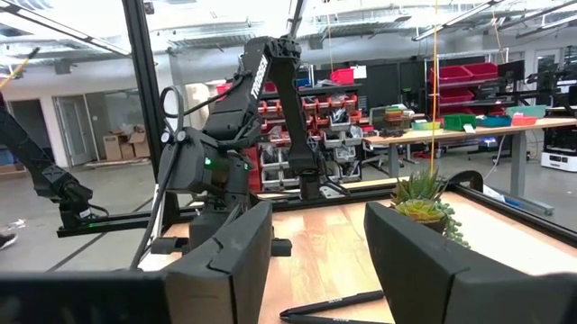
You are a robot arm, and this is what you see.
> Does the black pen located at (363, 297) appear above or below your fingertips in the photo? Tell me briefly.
The black pen located at (363, 297) appears below the fingertips in the photo.
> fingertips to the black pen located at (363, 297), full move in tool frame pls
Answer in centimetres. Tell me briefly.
Go 8.4 centimeters right, 23.9 centimeters down and 19.6 centimeters forward.
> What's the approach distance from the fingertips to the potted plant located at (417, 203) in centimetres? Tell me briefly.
32.9 centimeters in the pointing direction.
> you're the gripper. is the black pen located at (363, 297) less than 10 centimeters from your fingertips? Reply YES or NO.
NO
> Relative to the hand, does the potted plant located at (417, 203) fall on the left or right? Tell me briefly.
Right, as far as I can tell.
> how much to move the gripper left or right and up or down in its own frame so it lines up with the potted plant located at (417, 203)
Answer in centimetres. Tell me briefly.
The gripper should go 19.8 centimeters right and 17.4 centimeters down.
